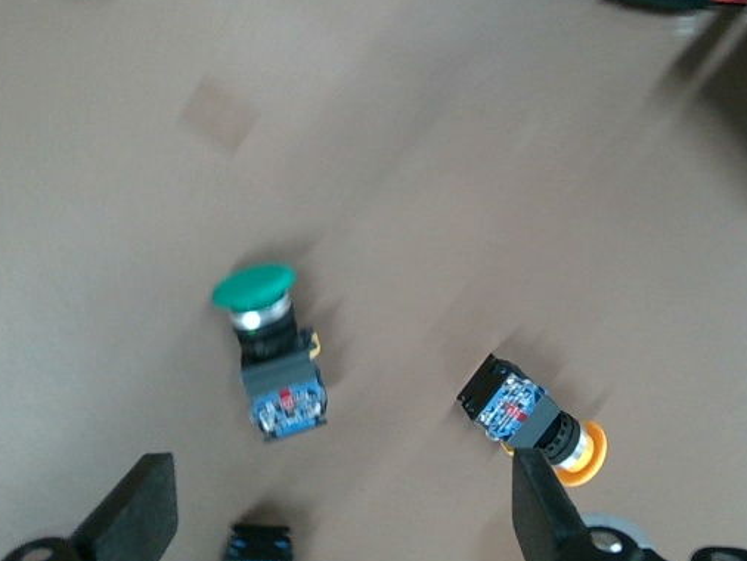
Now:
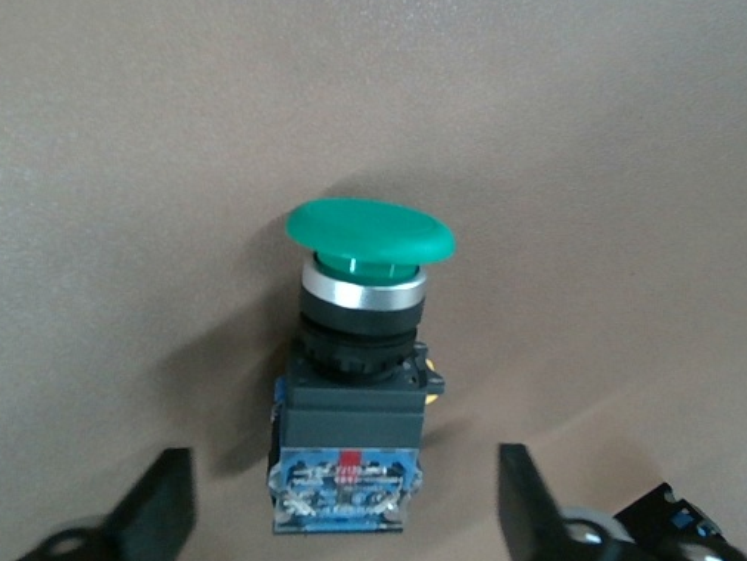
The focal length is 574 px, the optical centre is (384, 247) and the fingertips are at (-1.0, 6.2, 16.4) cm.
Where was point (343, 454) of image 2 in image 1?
[280, 393]
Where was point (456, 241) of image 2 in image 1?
[295, 273]
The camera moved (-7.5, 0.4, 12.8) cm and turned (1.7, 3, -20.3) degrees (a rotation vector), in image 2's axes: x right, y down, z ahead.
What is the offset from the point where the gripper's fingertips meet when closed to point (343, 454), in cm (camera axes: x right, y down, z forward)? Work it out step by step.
Same point in image 1: (280, 393)
Lens distortion: small
Corrected for the turn = (280, 393) rotated by (-1.7, -3, 20.3) degrees = (200, 361)
Parallax in x = 200 − 343 = -143 px
Pixels from centre = 200 − 384 = -184 px
Depth = (focal length × move right − pixels from centre × move ahead) ÷ parallax = (574 × (-7.5) − (-184) × 12.8) ÷ (-143) = (-4305 − (-2355.2)) ÷ (-143) = -1949.8 ÷ (-143) = 13.6 cm
Right of the camera = (x − centre x) × depth ÷ focal length = (343 − 384) × 13.6 ÷ 574 = -1.0 cm
Down from the camera = (y − centre y) × depth ÷ focal length = (454 − 247) × 13.6 ÷ 574 = 4.9 cm
Offset = (right, down, depth) − fingertips = (-1.0, 4.9, 13.6) − (-1.0, 6.2, 16.4) = (0.0, -1.3, -2.8) cm
Between the fingers? maybe
